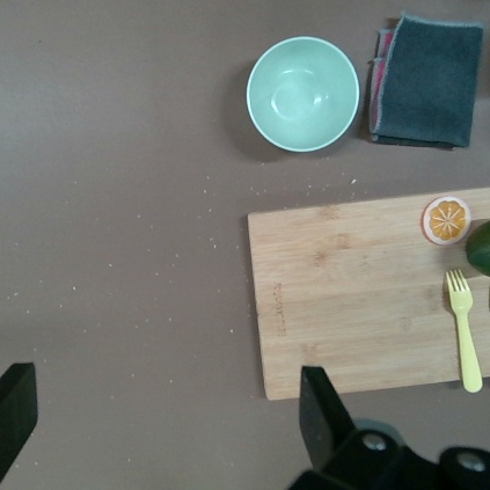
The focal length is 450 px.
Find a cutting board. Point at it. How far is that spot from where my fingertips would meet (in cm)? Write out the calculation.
Where the fingertips would meet: at (172, 377), depth ≈ 16.4 cm
Cutting board: at (352, 298), depth ≈ 54.1 cm
Forward = object depth − fingertip depth = 54.1 − 16.4 = 37.7 cm
Right of the fingertips ≈ 19.3 cm
Down from the fingertips ≈ 4.2 cm
Total distance = √(forward² + right² + down²) = √(37.7² + 19.3² + 4.2²) = 42.6 cm
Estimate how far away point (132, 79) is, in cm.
52.8
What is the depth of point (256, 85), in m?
0.49
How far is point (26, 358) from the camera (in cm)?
57.4
